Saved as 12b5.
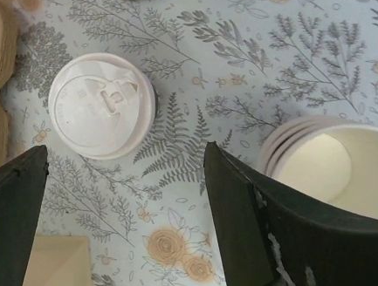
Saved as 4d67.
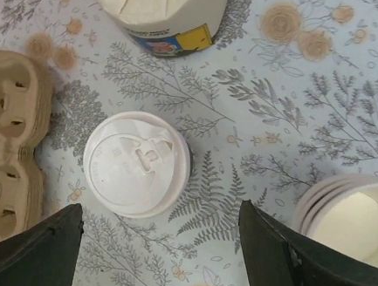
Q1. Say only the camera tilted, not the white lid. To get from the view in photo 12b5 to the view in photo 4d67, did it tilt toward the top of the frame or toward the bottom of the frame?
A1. toward the top of the frame

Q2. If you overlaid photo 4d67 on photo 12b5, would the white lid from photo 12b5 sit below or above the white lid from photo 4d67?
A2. above

